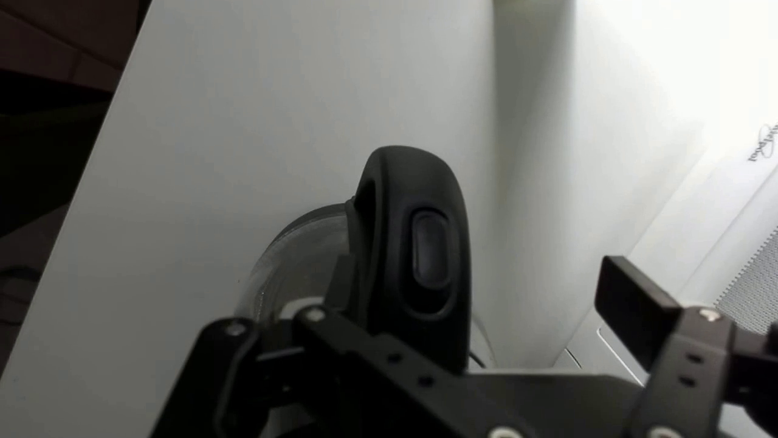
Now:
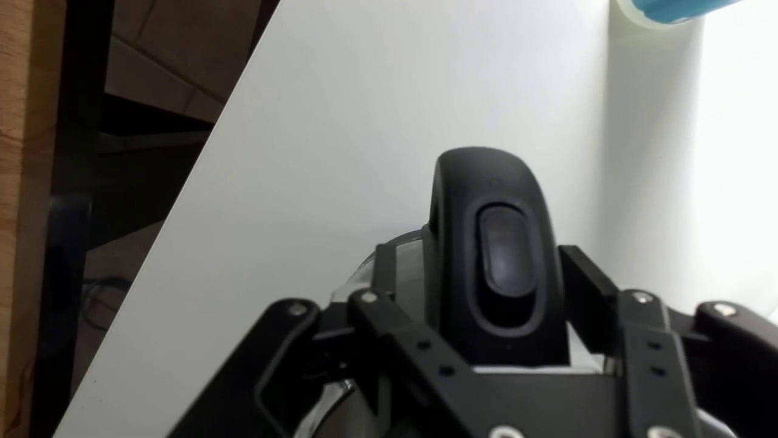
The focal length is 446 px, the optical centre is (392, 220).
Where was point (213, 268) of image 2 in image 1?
[128, 257]
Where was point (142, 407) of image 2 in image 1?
[72, 401]
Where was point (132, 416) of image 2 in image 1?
[62, 411]
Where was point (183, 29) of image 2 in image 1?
out of view
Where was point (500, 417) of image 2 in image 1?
on the gripper
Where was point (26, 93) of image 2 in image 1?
out of view
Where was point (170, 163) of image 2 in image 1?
[64, 144]
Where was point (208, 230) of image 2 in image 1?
[116, 220]
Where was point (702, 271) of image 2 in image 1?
[584, 214]
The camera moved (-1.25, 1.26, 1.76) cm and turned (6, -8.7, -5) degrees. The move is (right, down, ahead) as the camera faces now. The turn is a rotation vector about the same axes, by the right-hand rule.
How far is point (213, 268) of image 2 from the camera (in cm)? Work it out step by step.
Same point in image 1: (128, 257)
Lens distortion: small
Without the rotation = (128, 257) rotated by (-6, 8.7, 5) degrees = (206, 281)
Disparity in y = 281 - 268 = 13 px
Pixels from centre = 281 - 220 = 61 px
Depth = (focal length * move down - pixels from centre * move ahead) / disparity = (446 * 1.26 - 61 * 1.76) / 13 = (561.96 - 107.36) / 13 = 454.6 / 13 = 35.0 cm
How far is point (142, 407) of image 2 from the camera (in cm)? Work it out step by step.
Same point in image 1: (72, 401)
Lens distortion: small
Without the rotation = (72, 401) rotated by (-6, 8.7, 5) degrees = (139, 413)
Disparity in y = 413 - 407 = 6 px, too small to triangulate
Estimated depth ~ 37.3 cm
